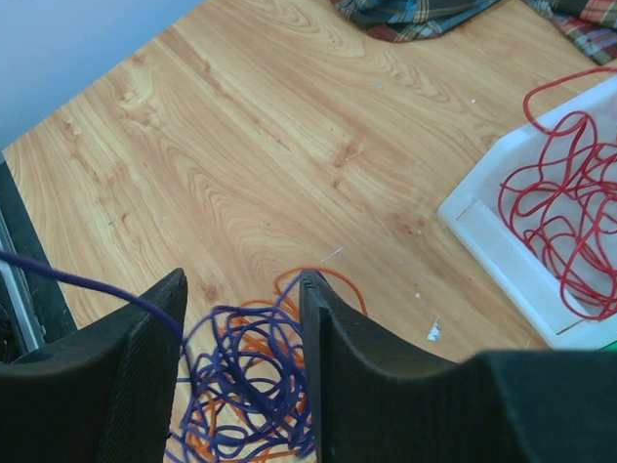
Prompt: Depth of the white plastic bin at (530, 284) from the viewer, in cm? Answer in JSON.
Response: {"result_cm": 24.8}

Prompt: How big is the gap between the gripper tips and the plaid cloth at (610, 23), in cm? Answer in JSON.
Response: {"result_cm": 40.5}

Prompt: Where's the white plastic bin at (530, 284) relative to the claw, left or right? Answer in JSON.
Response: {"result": "right"}

